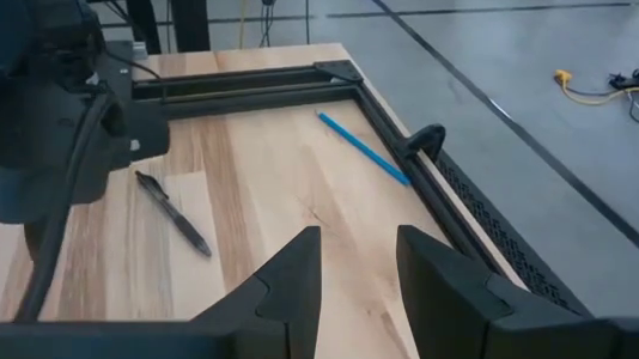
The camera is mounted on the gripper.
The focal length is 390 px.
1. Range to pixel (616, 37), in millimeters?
3161 mm.
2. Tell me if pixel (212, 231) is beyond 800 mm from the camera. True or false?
False.
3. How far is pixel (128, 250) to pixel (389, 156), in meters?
0.309 m.
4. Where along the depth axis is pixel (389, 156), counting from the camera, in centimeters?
48.8 cm.
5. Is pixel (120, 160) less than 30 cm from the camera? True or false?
True.
